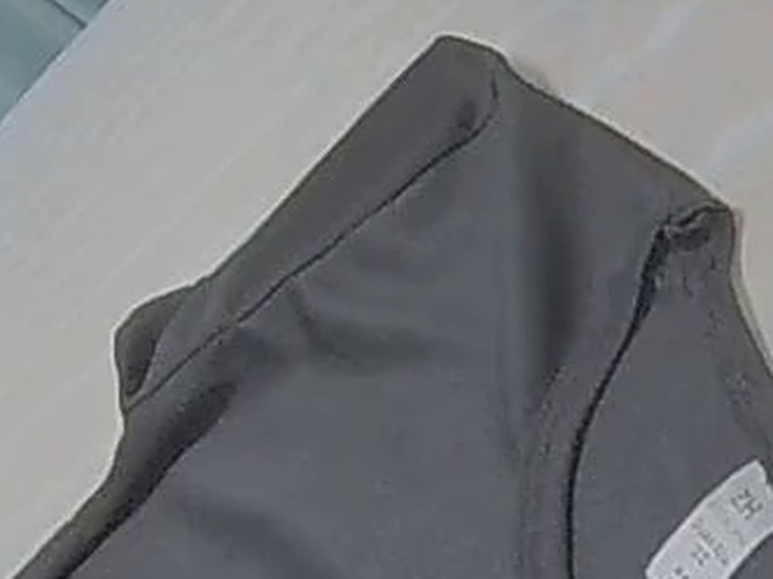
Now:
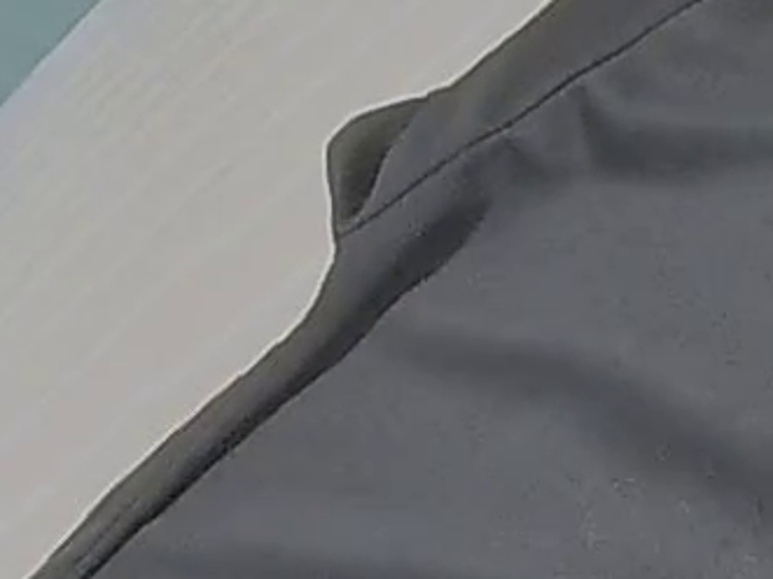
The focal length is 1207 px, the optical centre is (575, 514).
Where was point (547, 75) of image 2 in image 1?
[271, 274]
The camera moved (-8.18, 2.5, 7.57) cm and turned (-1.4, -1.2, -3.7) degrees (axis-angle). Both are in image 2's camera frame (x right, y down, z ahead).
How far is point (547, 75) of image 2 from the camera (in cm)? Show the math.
Same point in image 1: (271, 274)
Lens distortion: too large to triangulate
Depth ≈ 32.7 cm
